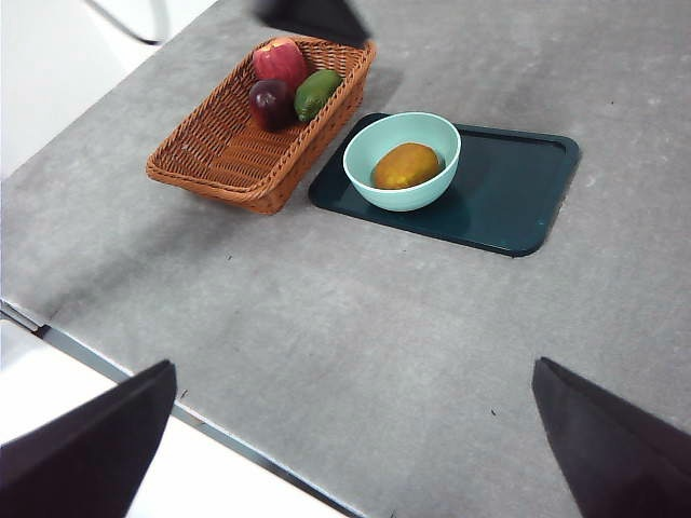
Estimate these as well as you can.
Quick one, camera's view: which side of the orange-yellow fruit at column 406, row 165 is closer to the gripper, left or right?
left

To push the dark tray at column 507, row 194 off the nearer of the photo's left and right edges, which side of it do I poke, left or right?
left

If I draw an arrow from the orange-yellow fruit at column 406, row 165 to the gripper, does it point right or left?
left

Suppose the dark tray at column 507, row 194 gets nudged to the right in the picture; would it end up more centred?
no

